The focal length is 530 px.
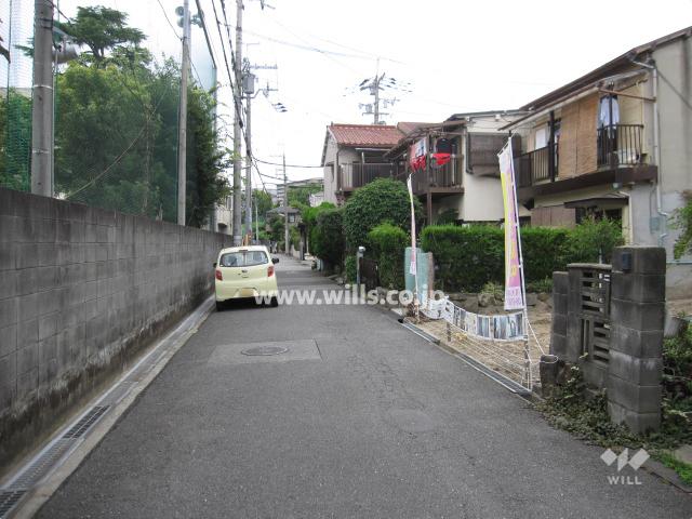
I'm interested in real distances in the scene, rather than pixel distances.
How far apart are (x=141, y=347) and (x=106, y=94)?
3.56 metres

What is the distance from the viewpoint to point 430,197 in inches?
781

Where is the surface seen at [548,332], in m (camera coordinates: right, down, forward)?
(3.54, 1.28, 9.24)

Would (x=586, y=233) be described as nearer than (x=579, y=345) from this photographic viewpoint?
No

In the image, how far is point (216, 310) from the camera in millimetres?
12945

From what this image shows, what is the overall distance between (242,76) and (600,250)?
16.6 meters

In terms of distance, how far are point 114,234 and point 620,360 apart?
5.49 meters

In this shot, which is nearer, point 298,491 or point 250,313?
point 298,491

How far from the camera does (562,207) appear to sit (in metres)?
15.1

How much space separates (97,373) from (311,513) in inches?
134

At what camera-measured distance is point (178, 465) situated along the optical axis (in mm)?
3717

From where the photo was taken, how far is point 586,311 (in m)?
4.88

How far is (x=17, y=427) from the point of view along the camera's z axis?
3641 millimetres

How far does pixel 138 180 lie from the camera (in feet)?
28.4

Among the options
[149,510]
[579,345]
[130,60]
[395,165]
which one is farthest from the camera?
[395,165]

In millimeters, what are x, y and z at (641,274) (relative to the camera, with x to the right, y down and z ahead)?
(2241, 111, 4008)

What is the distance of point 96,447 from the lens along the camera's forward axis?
4090 mm

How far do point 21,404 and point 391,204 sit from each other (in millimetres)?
14791

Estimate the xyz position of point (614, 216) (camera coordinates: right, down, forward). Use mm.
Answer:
(7195, -1144, 14164)

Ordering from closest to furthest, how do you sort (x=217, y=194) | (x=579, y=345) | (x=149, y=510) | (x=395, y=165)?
(x=149, y=510) < (x=579, y=345) < (x=217, y=194) < (x=395, y=165)

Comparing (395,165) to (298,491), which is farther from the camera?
(395,165)

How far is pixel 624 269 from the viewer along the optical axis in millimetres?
4180

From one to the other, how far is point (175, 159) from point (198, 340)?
4.99 m
